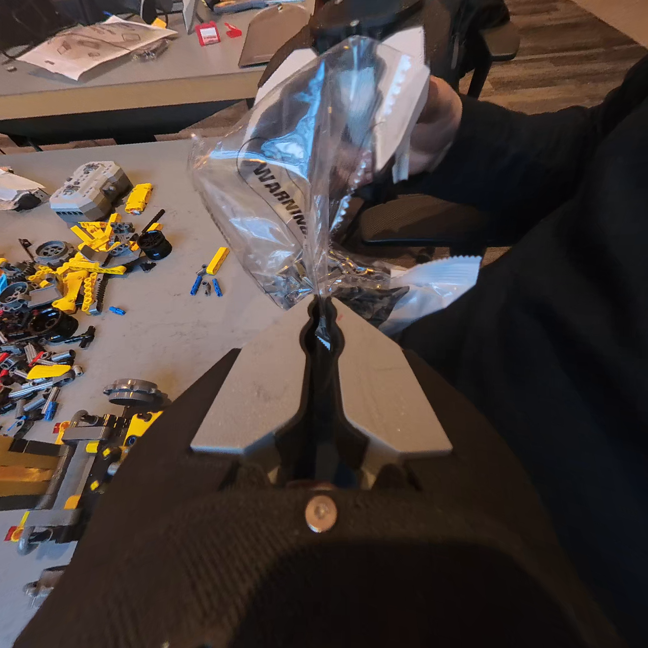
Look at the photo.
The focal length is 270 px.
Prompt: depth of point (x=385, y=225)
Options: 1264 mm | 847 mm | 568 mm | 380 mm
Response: 380 mm

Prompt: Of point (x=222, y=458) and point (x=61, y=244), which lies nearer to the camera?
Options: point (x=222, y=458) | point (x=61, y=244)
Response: point (x=222, y=458)

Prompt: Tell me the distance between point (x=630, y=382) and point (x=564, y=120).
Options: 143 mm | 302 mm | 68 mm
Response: 302 mm

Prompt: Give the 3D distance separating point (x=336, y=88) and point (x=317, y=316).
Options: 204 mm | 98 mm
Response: 98 mm

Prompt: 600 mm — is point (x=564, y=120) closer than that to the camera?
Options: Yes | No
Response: Yes

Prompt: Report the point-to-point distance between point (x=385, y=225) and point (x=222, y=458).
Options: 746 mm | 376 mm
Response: 376 mm

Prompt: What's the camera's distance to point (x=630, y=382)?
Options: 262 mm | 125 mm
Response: 125 mm

